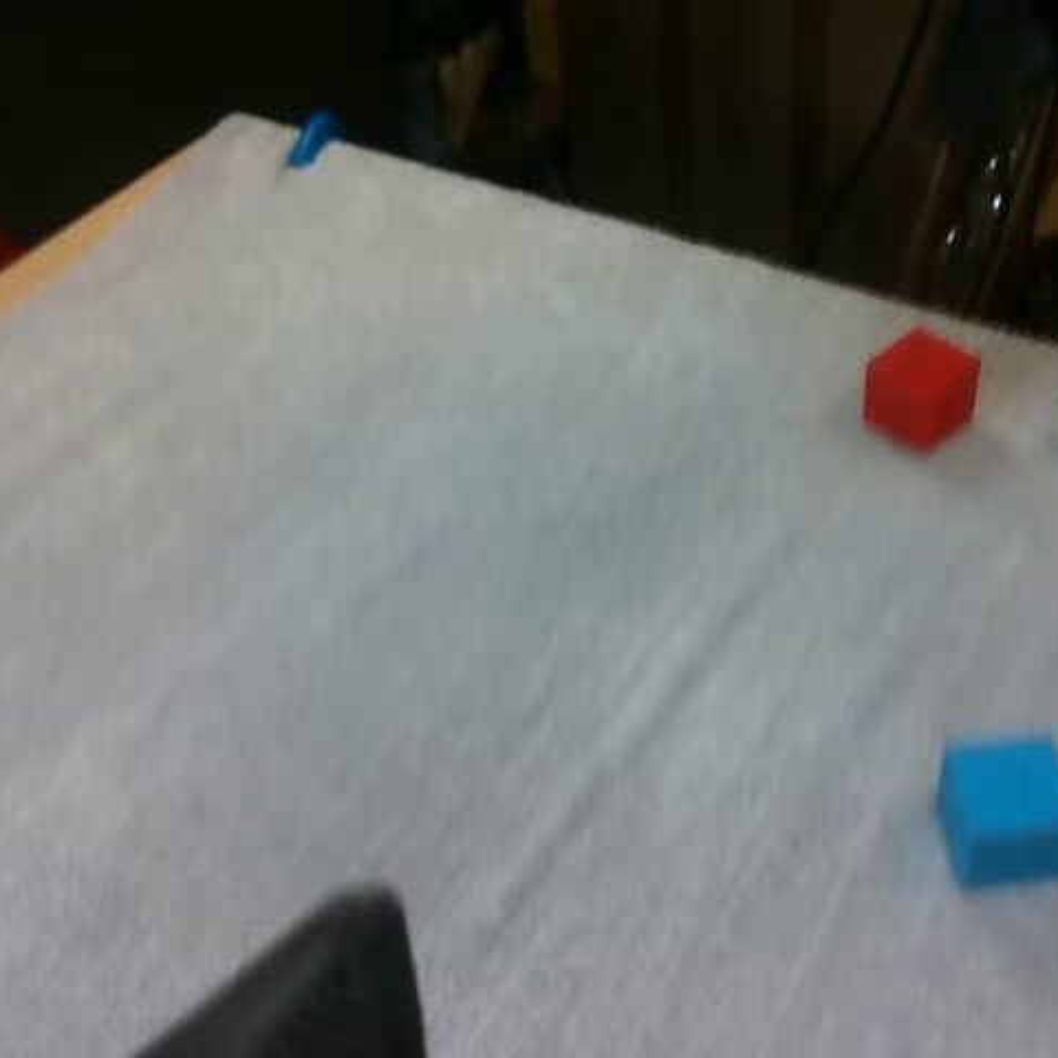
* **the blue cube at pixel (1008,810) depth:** 42.8 centimeters
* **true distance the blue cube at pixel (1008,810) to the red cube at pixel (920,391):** 19.2 centimeters
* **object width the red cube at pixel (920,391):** 5.3 centimeters
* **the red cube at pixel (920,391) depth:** 55.0 centimeters
